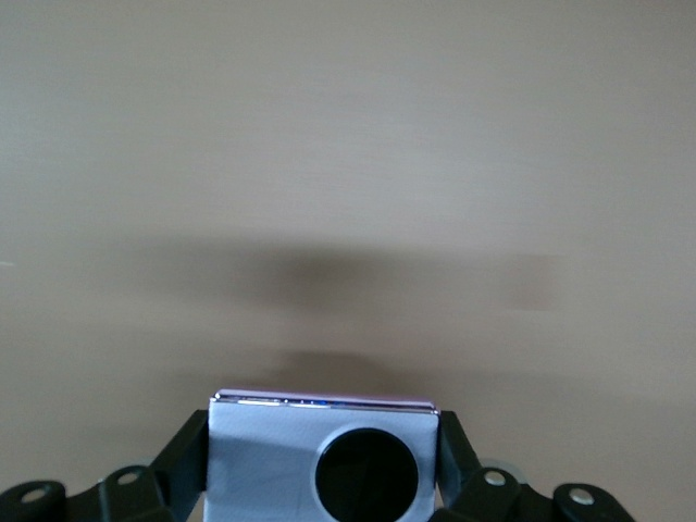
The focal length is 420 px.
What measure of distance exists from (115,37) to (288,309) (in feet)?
0.526

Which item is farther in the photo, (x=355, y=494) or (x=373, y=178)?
(x=373, y=178)

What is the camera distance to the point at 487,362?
0.225 metres

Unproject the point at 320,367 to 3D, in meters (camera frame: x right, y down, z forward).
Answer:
(-0.017, 0.054, 0.226)

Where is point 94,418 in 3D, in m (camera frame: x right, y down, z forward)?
(-0.142, 0.084, 0.230)

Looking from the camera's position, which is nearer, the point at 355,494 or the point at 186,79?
the point at 355,494

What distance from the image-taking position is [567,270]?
0.218 m

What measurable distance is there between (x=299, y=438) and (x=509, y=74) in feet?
0.629

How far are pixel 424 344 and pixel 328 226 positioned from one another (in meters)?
0.080

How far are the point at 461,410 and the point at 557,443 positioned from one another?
0.057 metres

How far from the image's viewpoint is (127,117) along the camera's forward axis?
21.1cm

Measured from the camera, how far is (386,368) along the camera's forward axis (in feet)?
0.739

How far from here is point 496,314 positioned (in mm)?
221

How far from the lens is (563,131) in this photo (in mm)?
210

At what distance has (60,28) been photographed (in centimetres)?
20.6

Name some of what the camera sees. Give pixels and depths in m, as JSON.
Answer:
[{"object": "lilac-white phone", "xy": [265, 457], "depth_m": 0.132}]

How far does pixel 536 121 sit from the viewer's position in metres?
0.209

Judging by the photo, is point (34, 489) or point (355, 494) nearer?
point (34, 489)
